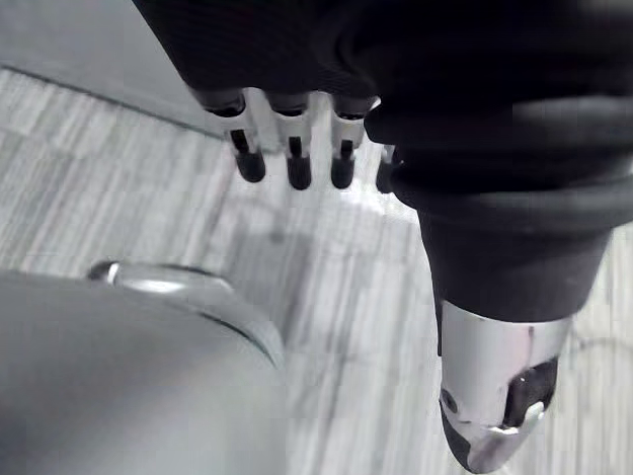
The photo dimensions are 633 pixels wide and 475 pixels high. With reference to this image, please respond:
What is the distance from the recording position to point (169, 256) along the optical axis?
0.60 meters

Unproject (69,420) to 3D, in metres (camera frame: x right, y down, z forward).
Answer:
(-0.112, 0.083, 0.140)

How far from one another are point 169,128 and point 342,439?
2.399ft

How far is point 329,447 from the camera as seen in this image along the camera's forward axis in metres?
0.59

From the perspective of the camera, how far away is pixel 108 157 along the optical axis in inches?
24.37

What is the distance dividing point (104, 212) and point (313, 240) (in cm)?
40.4

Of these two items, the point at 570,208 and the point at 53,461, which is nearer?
the point at 570,208

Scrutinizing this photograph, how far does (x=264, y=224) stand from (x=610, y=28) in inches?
25.06

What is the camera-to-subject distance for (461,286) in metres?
0.07

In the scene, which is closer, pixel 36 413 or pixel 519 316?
pixel 519 316

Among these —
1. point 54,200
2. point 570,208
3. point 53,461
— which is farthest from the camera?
point 54,200

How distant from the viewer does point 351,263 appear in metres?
0.70

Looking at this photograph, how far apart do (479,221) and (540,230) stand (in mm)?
12

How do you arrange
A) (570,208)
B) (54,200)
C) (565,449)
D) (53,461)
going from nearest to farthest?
1. (570,208)
2. (53,461)
3. (54,200)
4. (565,449)

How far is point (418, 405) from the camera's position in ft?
2.17

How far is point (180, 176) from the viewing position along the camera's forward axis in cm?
64.5

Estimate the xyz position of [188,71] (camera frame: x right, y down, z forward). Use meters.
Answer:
(-0.036, -0.047, 0.091)

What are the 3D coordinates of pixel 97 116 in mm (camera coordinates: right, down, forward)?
(-431, -237, 633)

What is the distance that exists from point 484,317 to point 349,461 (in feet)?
2.10

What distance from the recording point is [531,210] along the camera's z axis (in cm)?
6.2

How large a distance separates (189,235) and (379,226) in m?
0.42

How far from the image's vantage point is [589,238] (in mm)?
63

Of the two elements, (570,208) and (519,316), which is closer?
(570,208)
